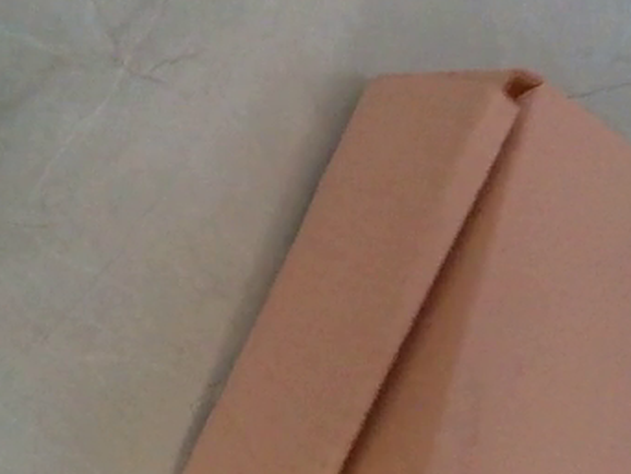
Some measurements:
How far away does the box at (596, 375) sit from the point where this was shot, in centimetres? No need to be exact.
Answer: around 12 centimetres
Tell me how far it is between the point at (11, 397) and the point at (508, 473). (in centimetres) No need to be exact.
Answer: around 9 centimetres
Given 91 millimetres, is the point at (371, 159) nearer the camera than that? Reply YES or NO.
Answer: NO
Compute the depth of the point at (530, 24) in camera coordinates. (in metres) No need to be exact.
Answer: around 0.16 metres
